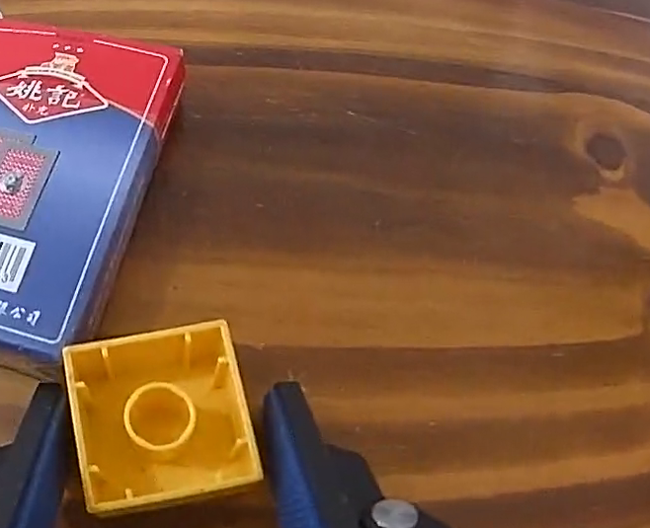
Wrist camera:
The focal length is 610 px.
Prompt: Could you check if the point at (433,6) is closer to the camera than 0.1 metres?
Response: No.

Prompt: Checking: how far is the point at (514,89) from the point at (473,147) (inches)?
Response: Approximately 1.2 inches.

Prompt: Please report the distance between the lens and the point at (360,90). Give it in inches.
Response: Approximately 6.0 inches.

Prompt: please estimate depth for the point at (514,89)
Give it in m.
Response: Approximately 0.166 metres.

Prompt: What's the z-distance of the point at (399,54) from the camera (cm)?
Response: Approximately 16.2 centimetres.

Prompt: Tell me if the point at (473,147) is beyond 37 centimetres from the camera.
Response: No.

